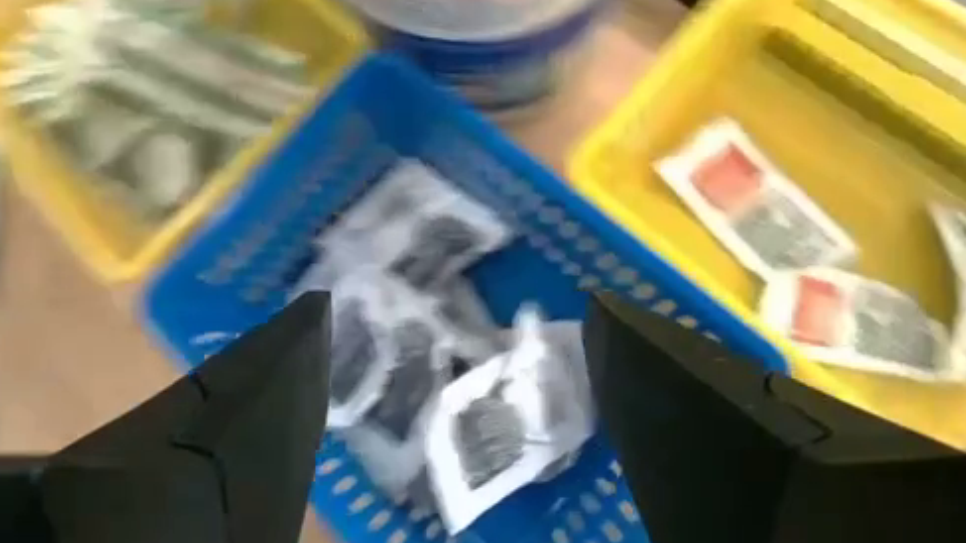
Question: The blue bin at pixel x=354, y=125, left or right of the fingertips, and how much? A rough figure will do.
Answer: left 0.03 metres

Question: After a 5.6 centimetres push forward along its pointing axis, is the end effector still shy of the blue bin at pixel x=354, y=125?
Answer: yes

